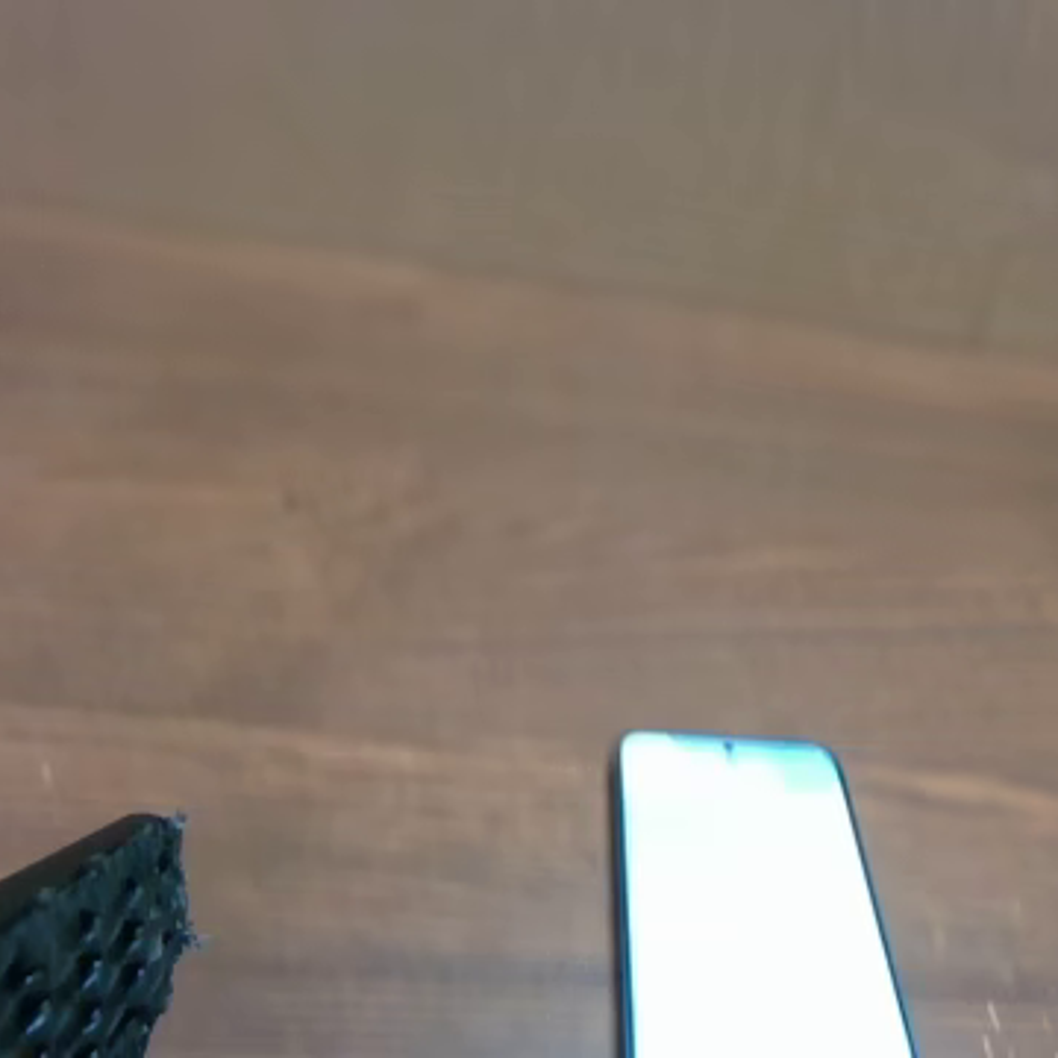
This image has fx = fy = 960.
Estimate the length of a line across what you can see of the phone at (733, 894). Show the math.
Real span: about 7.3 cm
Opposite edges: (618, 894), (871, 894)
Span in pixels = 871 - 618 = 253 px
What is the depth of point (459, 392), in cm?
47.1
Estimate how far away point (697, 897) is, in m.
0.265
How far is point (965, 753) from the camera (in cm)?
33.9
